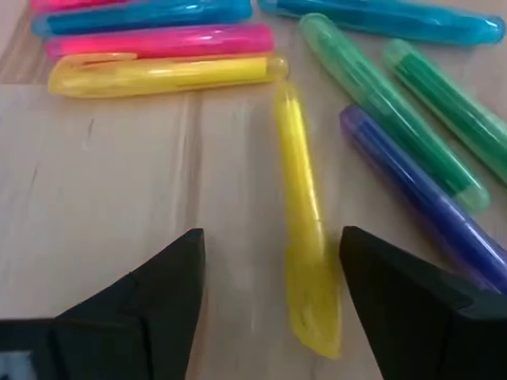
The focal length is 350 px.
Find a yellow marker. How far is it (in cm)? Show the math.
Position in the image: (312, 270)
Endpoints: (302, 116), (317, 352)
Apparent size = √((317 − 302)² + (352 − 116)²) = 236 px
Actual size ≈ 7.6 cm
Depth = focal length × actual size / apparent size = 350 × 7.6 / 236 = 11.3 cm
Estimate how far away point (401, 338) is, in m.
0.08
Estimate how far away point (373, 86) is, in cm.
12.2
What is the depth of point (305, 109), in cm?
12.4
